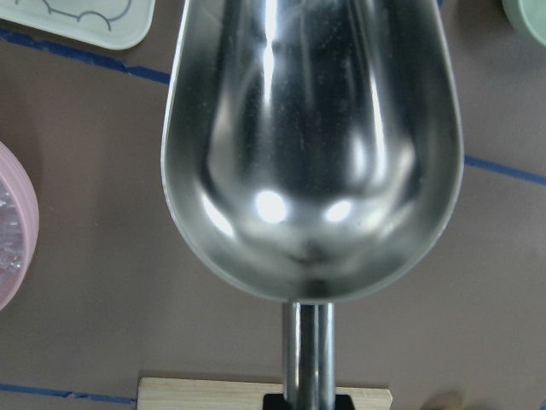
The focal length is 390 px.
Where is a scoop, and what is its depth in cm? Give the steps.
Location: (311, 149)
Edges: (168, 204), (454, 204)
Size in pixels = 454 - 168 = 286 px
True size ≈ 9.9 cm
Depth = focal length × true size / size in pixels = 390 × 9.9 / 286 = 13.5 cm
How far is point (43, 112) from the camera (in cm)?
36.4
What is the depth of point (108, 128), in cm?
37.7
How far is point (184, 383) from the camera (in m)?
0.486
